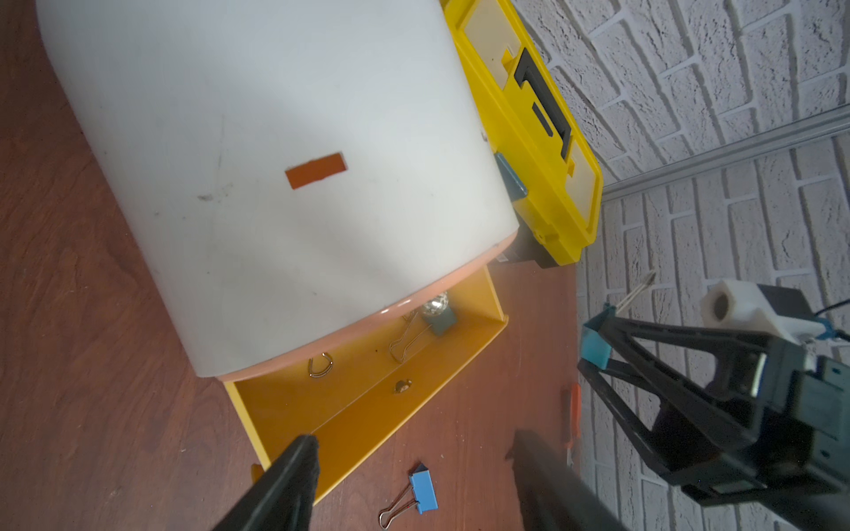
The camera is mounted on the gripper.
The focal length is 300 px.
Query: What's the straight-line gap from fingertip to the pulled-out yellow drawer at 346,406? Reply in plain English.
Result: Right now, the pulled-out yellow drawer at 346,406 is 6.9 in from the gripper tips.
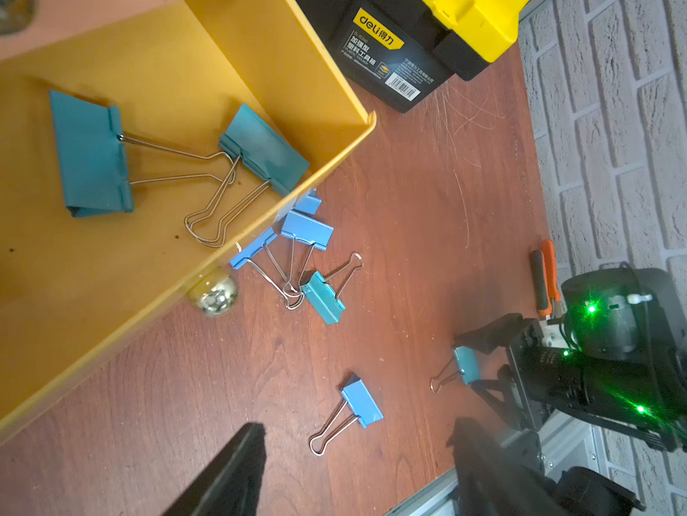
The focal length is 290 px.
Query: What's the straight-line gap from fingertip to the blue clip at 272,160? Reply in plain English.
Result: Right now, the blue clip at 272,160 is 6.2 in from the gripper tips.
